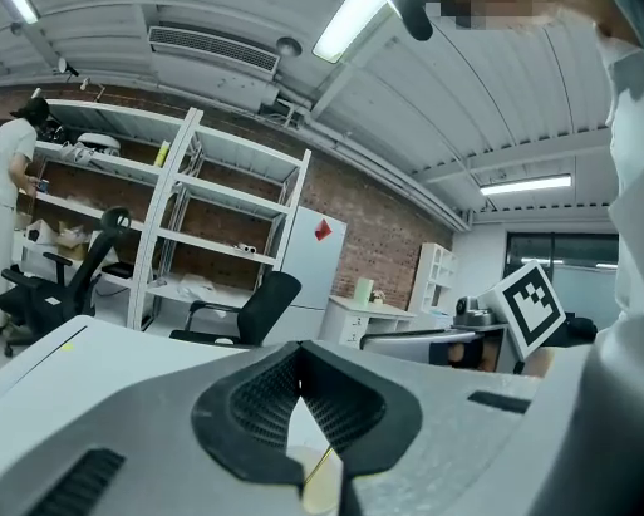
Input: In terms of distance from the camera, does the spot at pixel 443,230 exceed the spot at pixel 384,339? Return a boolean.
Output: true
Input: Looking at this photo, what's the depth of the spot at pixel 183,221?
Output: 1.58 meters
Input: Does the spot at pixel 408,182 lie farther from the camera than the spot at pixel 285,176? Return a boolean.
Output: true
Input: What's the depth of the spot at pixel 313,320 in this frame?
Output: 1.71 meters
Input: How far from the camera would you say the spot at pixel 182,268 is?
Output: 1.60 meters
Input: Judging from the image, how far is the spot at pixel 384,339 from the spot at pixel 182,268?
Output: 2.03 meters
